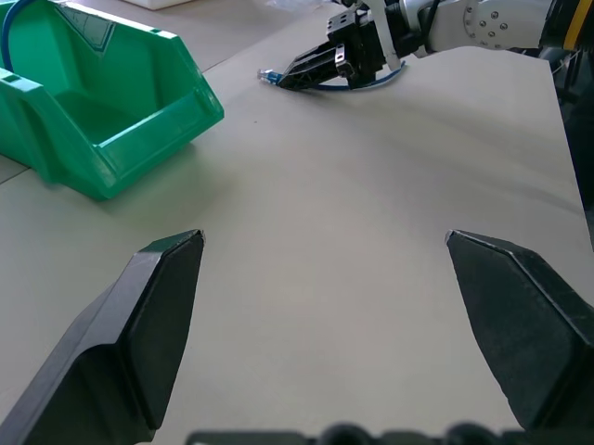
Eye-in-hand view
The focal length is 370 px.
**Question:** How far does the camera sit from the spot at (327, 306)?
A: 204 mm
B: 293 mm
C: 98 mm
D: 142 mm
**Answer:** A: 204 mm

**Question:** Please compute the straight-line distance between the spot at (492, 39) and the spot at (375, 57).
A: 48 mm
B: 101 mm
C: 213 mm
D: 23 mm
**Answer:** B: 101 mm

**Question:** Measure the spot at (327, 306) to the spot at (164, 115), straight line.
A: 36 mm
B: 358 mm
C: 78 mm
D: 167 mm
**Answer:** D: 167 mm

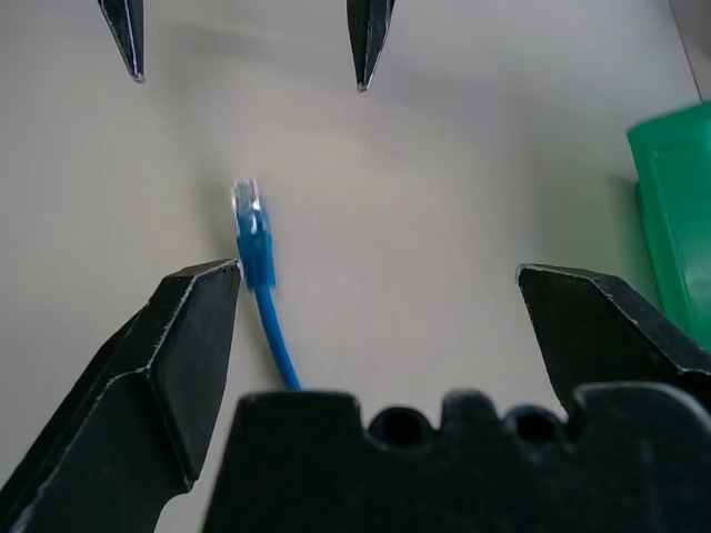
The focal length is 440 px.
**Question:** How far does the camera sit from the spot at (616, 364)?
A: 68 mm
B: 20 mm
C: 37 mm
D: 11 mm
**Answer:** A: 68 mm

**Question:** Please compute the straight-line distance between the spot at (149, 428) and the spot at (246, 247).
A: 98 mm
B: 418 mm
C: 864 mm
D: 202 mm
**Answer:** A: 98 mm

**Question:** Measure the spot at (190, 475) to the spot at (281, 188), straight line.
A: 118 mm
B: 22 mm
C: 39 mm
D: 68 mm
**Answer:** A: 118 mm

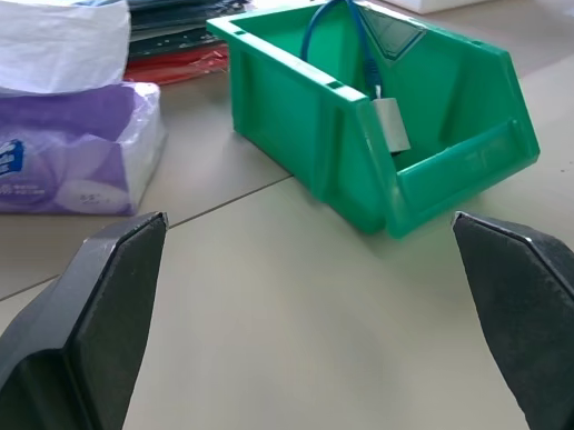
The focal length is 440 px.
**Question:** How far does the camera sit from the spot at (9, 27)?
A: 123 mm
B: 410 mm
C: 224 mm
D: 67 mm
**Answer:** C: 224 mm

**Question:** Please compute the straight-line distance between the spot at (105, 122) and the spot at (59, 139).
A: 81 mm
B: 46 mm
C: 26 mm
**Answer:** C: 26 mm

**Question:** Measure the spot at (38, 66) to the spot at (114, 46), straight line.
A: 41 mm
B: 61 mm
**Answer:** A: 41 mm

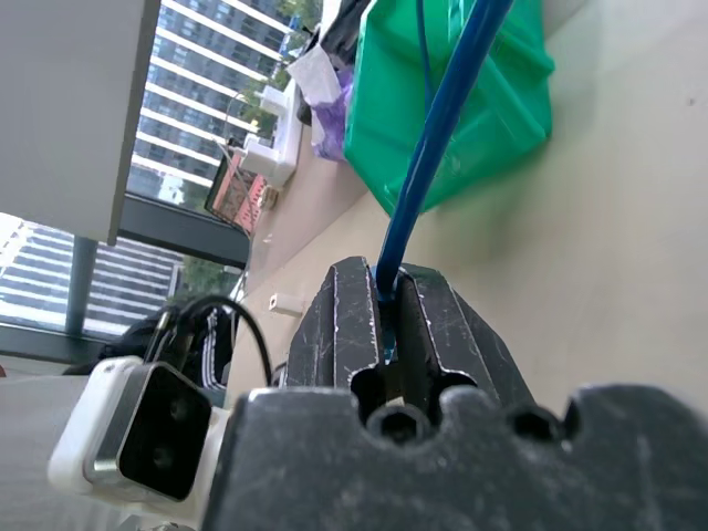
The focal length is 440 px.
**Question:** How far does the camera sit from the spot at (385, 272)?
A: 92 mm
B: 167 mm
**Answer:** A: 92 mm

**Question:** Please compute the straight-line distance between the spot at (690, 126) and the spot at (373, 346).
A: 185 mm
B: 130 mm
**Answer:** A: 185 mm

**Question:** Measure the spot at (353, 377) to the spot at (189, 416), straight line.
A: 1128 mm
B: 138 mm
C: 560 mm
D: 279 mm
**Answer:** B: 138 mm

